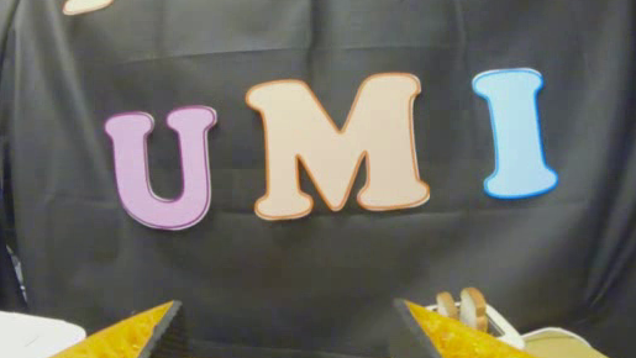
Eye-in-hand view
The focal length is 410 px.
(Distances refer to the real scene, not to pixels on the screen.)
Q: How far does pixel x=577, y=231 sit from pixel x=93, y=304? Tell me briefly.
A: Somewhere around 1.180 m.
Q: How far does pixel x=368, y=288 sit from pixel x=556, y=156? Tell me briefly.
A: Somewhere around 0.544 m.
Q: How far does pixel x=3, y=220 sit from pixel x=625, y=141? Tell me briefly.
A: Somewhere around 1.572 m.
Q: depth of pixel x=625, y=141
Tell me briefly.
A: Maybe 0.745 m.
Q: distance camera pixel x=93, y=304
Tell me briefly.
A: Around 0.842 m.
